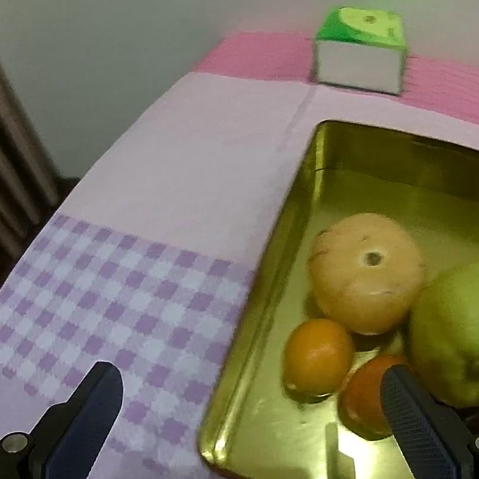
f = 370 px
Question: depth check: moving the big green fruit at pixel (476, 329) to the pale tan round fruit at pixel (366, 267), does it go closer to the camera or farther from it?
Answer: Farther

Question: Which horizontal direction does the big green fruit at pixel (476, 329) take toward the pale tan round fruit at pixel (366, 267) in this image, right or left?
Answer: Left

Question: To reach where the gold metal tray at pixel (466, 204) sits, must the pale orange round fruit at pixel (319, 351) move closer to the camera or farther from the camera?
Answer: Farther

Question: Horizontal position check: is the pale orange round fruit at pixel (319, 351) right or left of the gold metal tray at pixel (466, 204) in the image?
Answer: Left

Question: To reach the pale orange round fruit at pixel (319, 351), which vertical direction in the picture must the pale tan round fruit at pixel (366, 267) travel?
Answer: Down

